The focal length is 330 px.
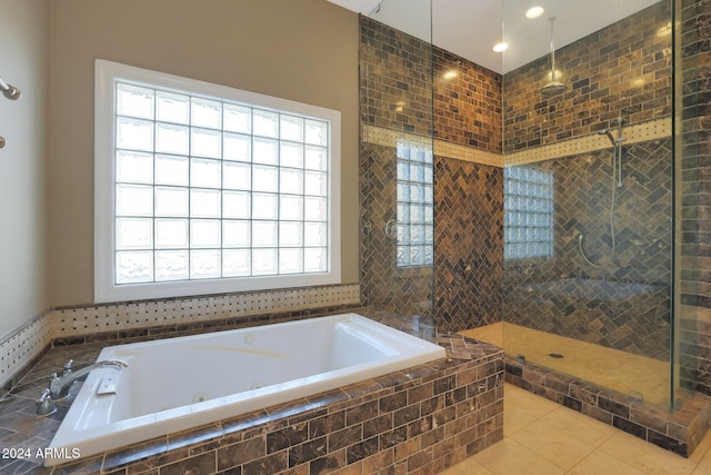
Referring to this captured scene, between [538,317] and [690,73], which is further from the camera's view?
[538,317]

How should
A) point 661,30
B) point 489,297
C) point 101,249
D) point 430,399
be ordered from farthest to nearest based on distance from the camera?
point 489,297 → point 661,30 → point 101,249 → point 430,399

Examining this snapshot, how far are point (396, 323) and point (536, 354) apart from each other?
1243 mm

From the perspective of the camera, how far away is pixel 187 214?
7.06 feet

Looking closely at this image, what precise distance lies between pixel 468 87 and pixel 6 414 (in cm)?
416

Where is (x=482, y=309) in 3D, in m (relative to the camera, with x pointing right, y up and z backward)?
(1.45, -0.83, -3.74)

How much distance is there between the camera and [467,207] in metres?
3.62

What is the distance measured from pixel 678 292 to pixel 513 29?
2468 millimetres

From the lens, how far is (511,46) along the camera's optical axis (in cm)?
306

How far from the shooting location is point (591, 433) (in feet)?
6.13

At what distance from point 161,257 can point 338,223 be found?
1257mm

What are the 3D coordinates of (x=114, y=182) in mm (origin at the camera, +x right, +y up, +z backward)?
(-1417, 321, -1929)

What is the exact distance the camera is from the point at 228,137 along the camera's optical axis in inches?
89.7

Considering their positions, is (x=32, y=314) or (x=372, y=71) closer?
(x=32, y=314)

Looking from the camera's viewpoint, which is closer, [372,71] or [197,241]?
[197,241]

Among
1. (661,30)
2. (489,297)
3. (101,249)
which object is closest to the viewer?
(101,249)

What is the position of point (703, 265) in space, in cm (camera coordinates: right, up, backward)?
(228, -18, -214)

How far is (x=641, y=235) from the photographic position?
8.30 ft

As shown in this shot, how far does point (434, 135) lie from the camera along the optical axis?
11.1ft

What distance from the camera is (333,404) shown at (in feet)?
4.08

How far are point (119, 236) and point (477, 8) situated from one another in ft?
10.5

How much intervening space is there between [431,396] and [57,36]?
2688 mm

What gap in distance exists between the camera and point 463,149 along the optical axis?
359 cm
